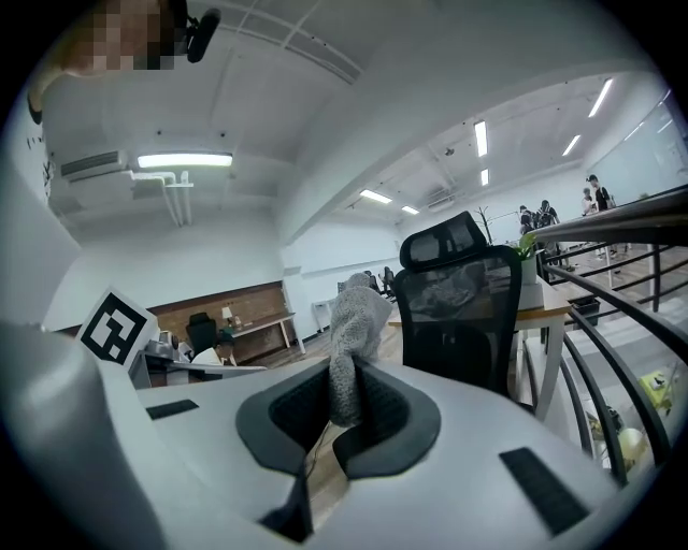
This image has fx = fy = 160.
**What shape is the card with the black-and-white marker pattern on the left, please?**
Square

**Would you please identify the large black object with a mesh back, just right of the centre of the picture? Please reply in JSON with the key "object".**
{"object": "office chair"}

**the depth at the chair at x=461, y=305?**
0.49 m.

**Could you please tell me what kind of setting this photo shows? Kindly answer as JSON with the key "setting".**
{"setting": "indoor office or workspace"}

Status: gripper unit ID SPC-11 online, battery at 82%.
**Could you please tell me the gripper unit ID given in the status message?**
The gripper unit ID is SPC-11.

